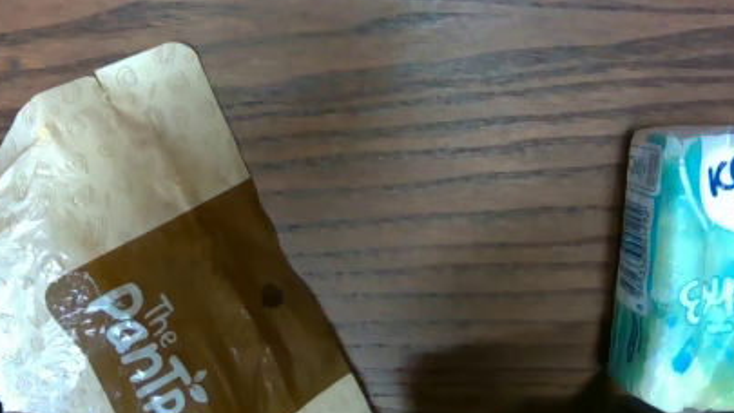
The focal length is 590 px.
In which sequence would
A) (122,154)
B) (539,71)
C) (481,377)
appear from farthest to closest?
(481,377) → (539,71) → (122,154)

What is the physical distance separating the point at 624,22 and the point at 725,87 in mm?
34

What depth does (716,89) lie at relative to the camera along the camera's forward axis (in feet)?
0.562

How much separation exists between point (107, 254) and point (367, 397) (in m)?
0.094

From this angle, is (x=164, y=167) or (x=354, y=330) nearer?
(x=164, y=167)

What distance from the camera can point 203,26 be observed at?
0.532 ft

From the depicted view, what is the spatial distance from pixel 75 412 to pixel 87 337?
22 mm

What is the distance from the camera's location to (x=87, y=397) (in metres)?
0.148

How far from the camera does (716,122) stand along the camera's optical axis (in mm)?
174

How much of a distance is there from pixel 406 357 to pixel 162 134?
0.332ft

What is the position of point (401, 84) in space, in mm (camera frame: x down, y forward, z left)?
(-35, 168, -9)

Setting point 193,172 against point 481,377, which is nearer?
point 193,172

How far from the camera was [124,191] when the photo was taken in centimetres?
14.7

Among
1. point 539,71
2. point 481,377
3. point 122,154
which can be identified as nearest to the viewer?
point 122,154

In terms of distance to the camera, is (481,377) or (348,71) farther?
(481,377)

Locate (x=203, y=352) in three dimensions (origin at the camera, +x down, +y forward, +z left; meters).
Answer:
(0.039, 0.155, 0.044)

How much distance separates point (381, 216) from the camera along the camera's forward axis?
177mm

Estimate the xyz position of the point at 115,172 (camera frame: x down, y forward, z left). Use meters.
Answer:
(-0.009, 0.146, 0.065)

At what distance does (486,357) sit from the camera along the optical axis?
18.8 cm

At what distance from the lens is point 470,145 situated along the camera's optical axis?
173 mm

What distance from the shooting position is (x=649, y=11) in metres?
0.166

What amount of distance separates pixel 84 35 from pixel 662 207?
16.3 cm

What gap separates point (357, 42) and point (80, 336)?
10.8 centimetres
